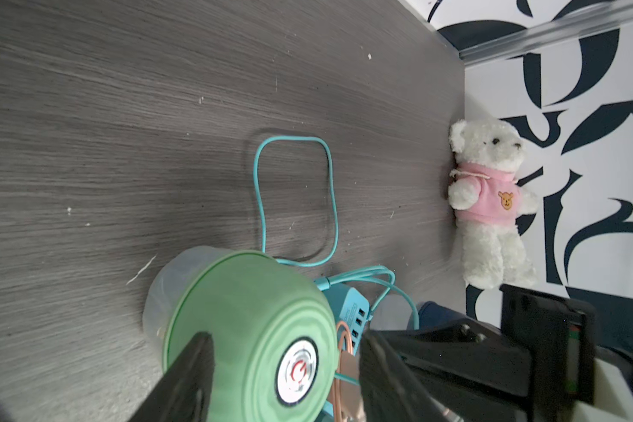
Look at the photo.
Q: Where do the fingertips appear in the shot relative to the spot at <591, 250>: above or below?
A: below
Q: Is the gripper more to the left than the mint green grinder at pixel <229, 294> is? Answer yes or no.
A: no
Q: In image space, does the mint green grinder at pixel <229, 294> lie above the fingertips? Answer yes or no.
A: yes
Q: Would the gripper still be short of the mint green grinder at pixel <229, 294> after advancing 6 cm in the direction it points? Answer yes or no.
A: no
